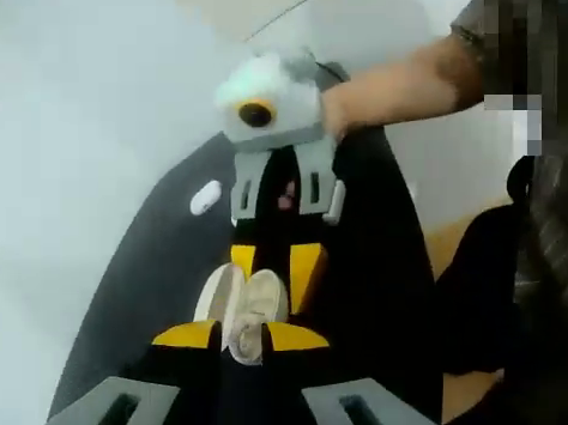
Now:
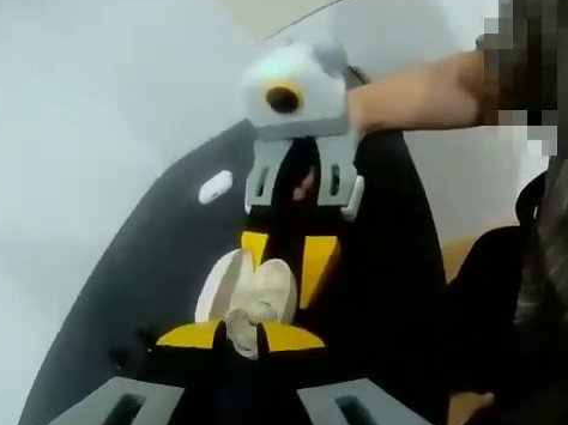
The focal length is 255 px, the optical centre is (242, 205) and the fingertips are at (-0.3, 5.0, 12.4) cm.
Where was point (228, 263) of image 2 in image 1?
[219, 278]
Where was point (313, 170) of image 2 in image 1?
[293, 180]
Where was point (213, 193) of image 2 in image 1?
[204, 204]
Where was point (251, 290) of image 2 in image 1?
[243, 301]
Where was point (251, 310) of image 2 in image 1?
[245, 319]
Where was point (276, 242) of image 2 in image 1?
[263, 253]
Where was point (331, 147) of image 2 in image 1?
[309, 155]
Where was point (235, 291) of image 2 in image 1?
[228, 303]
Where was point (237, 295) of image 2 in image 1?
[230, 307]
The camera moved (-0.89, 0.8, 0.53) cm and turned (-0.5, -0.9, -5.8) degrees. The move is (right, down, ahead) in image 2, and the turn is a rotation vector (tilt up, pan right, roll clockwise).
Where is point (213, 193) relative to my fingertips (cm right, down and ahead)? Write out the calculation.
In image 1: (204, 204)
Lens distortion: small
Without the rotation = (204, 204) rotated by (0.5, 0.9, 5.8) degrees = (208, 198)
Shift in x = 208 - 213 = -5 px, too small to triangulate
Estimated depth ~ 37.7 cm
Right of the camera = (x - centre x) * depth / focal length = (213 - 242) * 37.7 / 255 = -4.3 cm
Down from the camera = (y - centre y) * depth / focal length = (193 - 205) * 37.7 / 255 = -1.8 cm
Offset = (right, down, depth) - fingertips = (-4.3, -1.8, 37.7) - (-0.3, 5.0, 12.4) = (-4.0, -6.8, 25.3) cm
If I closed now, would that point be between the fingertips? no
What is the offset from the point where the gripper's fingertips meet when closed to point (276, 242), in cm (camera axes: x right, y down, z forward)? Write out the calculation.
In image 1: (263, 253)
Lens distortion: small
Without the rotation = (263, 253) rotated by (0.5, 0.9, 5.8) degrees = (262, 253)
Shift in x = 262 - 276 = -14 px
Pixels from centre = 262 - 242 = 20 px
Depth = (focal length * move right - pixels from centre * move ahead) / shift = (255 * (-0.89) - 20 * 0.53) / (-14) = (-226.95 - 10.6) / (-14) = -237.55 / (-14) = 17.0 cm
Right of the camera = (x - centre x) * depth / focal length = (276 - 242) * 17.0 / 255 = 2.3 cm
Down from the camera = (y - centre y) * depth / focal length = (242 - 205) * 17.0 / 255 = 2.5 cm
Offset = (right, down, depth) - fingertips = (2.3, 2.5, 17.0) - (-0.3, 5.0, 12.4) = (2.6, -2.5, 4.6) cm
If I closed now, would that point be between the fingertips? no
